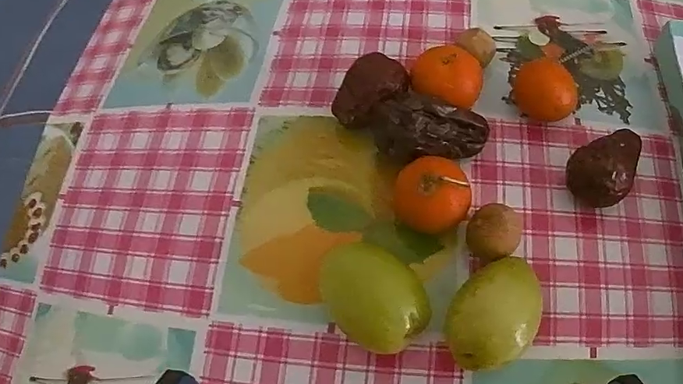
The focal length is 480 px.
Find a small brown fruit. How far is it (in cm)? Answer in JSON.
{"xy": [494, 229], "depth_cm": 21.0}
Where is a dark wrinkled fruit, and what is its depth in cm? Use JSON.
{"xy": [603, 166], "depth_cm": 21.1}
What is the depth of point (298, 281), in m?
0.227
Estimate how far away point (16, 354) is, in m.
0.210
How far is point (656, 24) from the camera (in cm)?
28.3
